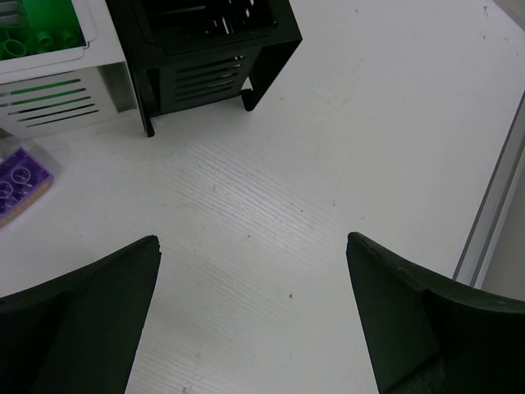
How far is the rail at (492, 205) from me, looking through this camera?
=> ~41.9 centimeters
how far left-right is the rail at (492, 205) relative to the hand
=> Right by 30.5 centimeters
